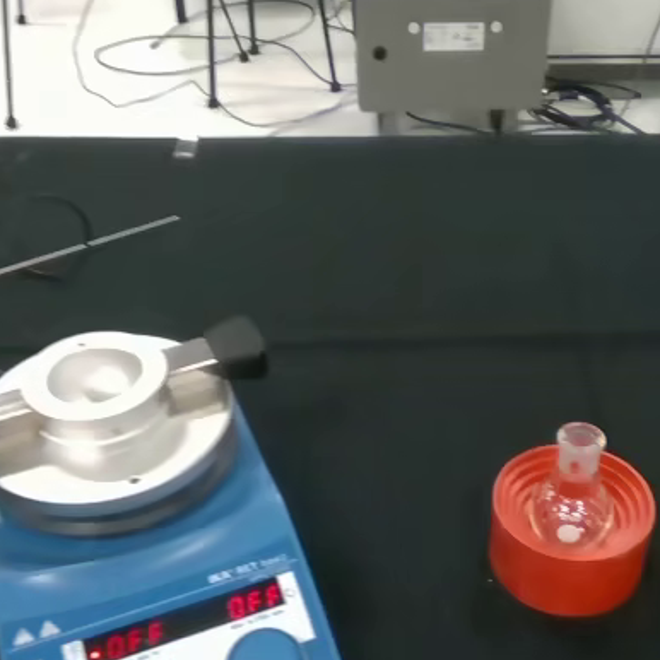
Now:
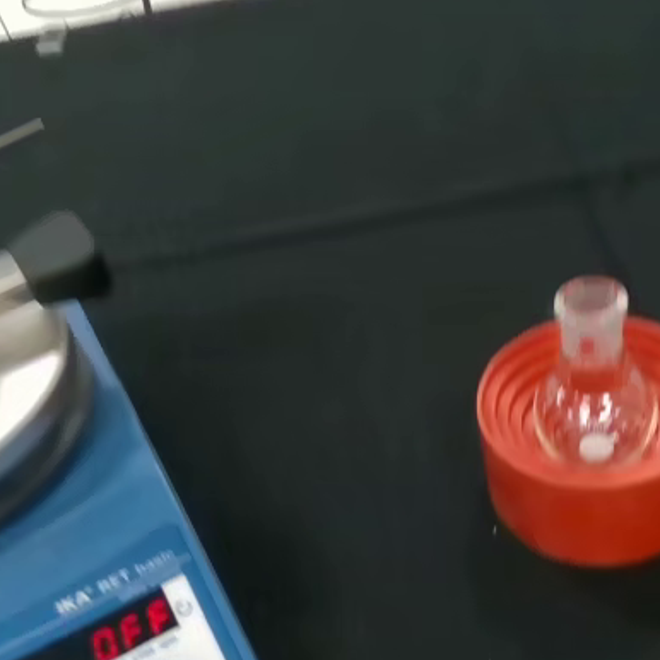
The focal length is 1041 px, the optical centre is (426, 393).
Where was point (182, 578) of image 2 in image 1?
[290, 574]
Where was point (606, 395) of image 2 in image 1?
[580, 500]
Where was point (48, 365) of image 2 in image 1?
[218, 419]
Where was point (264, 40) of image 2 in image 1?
[355, 181]
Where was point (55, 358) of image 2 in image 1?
[223, 415]
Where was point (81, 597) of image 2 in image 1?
[225, 575]
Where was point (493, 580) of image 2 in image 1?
[485, 613]
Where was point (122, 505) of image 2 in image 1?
[254, 519]
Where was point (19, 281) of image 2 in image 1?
[212, 360]
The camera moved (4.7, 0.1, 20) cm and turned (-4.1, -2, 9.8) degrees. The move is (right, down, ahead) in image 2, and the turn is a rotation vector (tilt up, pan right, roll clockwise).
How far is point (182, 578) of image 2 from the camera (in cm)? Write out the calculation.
Same point in image 1: (290, 574)
Lens distortion: small
Without the rotation = (290, 574) rotated by (4.1, 2, -9.8) degrees = (354, 515)
Parallax in x = 354 - 182 = 172 px
Pixels from centre = 354 - 426 = -72 px
Depth = (focal length * move right - pixels from centre * move ahead) / parallax = (1041 * 4.7 - (-72) * 20) / 172 = (4892.7 - (-1440)) / 172 = 6332.7 / 172 = 36.8 cm
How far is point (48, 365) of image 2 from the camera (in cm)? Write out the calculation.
Same point in image 1: (218, 419)
Lens distortion: small
Without the rotation = (218, 419) rotated by (4.1, 2, -9.8) degrees = (257, 377)
Parallax in x = 257 - 48 = 209 px
Pixels from centre = 257 - 426 = -169 px
Depth = (focal length * move right - pixels from centre * move ahead) / parallax = (1041 * 4.7 - (-169) * 20) / 209 = (4892.7 - (-3380)) / 209 = 8272.7 / 209 = 39.6 cm
